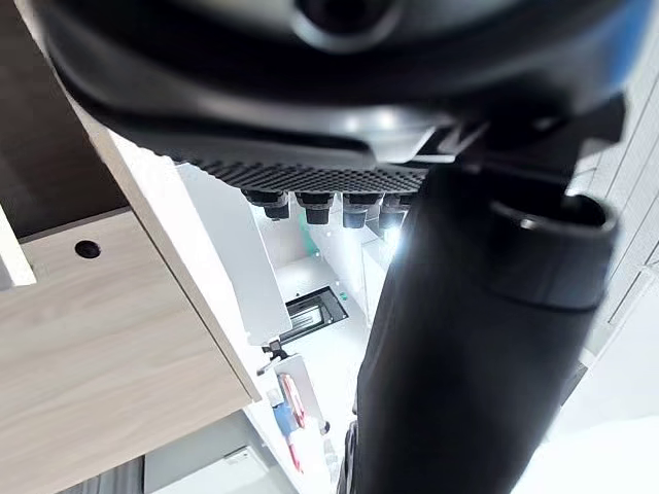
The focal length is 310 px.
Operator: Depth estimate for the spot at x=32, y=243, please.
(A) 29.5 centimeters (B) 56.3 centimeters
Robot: A
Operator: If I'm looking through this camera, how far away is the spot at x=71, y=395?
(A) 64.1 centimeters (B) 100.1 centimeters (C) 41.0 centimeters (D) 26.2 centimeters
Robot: C
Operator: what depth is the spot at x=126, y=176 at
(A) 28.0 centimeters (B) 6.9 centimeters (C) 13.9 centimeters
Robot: A
